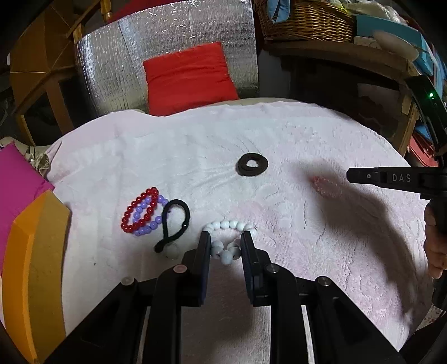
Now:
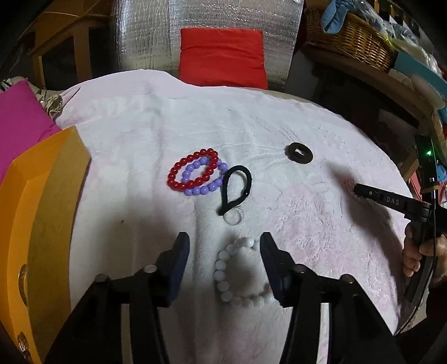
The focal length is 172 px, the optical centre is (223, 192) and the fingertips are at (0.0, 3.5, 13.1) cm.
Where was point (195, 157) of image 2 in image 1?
[143, 198]
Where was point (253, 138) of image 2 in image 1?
[203, 161]
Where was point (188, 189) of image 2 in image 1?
[135, 230]
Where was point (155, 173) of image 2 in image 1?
[114, 219]
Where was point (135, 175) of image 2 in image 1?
[101, 222]
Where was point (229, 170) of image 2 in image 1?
[165, 206]
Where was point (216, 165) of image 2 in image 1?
[157, 203]
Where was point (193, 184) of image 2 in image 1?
[137, 226]
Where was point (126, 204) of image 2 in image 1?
[96, 249]
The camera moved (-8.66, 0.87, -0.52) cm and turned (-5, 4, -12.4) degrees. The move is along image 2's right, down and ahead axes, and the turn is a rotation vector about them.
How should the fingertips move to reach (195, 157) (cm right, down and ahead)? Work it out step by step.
Same point in image 1: (143, 198)
Lens distortion: too large to triangulate
Depth by eye: about 21.5 cm
Right of the camera = (x - centre x) * depth / focal length = (195 - 223) * 21.5 / 172 = -3.5 cm
Down from the camera = (y - centre y) * depth / focal length = (157 - 192) * 21.5 / 172 = -4.4 cm
Offset = (right, down, depth) - fingertips = (-3.5, -4.4, 21.5) - (0.0, 3.5, 13.1) = (-3.5, -7.9, 8.4) cm
Would the fingertips close on that exact spot? no
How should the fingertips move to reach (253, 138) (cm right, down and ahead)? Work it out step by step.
Same point in image 1: (203, 161)
Lens distortion: small
With the camera's turn undone = (203, 161) rotated by (5, -4, 12.4) degrees = (199, 140)
Disparity in x = 199 - 253 = -54 px
Pixels from centre = 199 - 223 = -24 px
Depth = (focal length * move right - pixels from centre * move ahead) / disparity = (172 * (-8.66) - (-24) * (-0.52)) / (-54) = (-1489.52 - 12.48) / (-54) = -1502 / (-54) = 27.8 cm
Right of the camera: about 5.2 cm
Down from the camera: about -9.1 cm
Offset = (right, down, depth) - fingertips = (5.2, -9.1, 27.8) - (0.0, 3.5, 13.1) = (5.2, -12.6, 14.7) cm
Would the fingertips close on that exact spot? no
